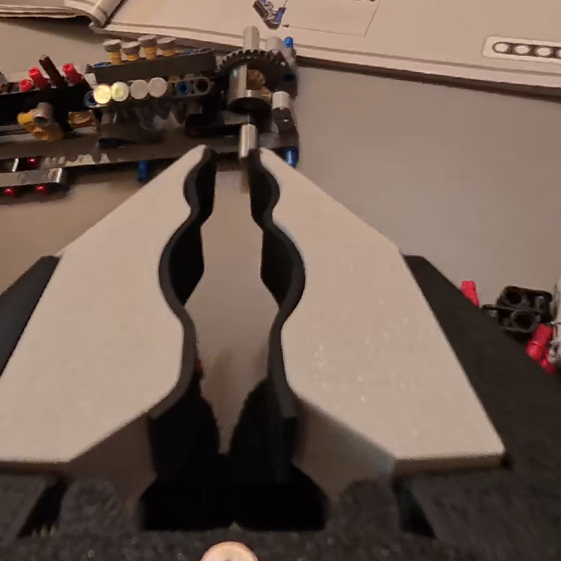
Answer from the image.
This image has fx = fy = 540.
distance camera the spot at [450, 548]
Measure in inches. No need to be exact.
I'd say 2in.
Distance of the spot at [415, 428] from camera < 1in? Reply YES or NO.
NO
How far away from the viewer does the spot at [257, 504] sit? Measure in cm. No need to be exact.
The camera is 17cm from the spot at [257, 504].
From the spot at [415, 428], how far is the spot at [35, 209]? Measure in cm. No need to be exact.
That's roughly 21cm.
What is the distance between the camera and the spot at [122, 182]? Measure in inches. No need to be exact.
I'd say 9in.
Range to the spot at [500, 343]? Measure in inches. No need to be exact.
Close to 3in.
